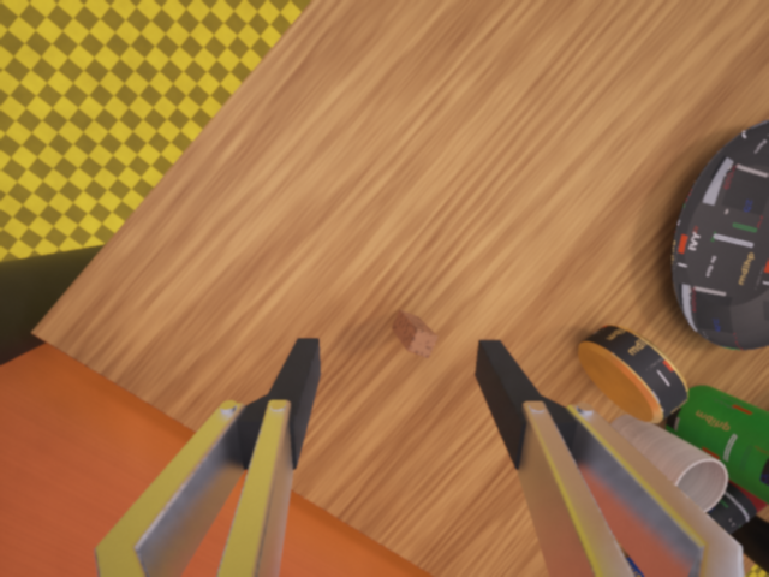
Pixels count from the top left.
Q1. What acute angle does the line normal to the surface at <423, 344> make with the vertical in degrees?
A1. 0 degrees

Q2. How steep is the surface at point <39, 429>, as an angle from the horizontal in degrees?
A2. 90 degrees

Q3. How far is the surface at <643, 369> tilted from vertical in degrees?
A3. 51 degrees

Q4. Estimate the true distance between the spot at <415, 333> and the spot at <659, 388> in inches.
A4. 7.8 inches

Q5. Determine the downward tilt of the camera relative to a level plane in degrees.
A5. 74 degrees

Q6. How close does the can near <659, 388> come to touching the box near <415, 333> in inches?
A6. 5.9 inches

